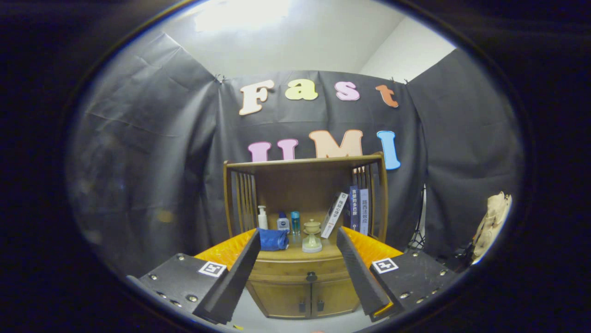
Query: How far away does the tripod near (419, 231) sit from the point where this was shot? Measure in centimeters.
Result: About 94.0 cm.
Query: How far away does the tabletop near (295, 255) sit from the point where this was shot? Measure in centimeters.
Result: About 48.3 cm.
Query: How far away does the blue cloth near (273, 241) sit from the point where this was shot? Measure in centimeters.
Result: About 51.2 cm.
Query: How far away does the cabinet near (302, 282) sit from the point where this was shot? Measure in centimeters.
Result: About 41.2 cm.
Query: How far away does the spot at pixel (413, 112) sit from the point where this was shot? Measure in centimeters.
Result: About 99.3 cm.
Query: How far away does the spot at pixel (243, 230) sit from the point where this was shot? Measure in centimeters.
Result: About 54.9 cm.
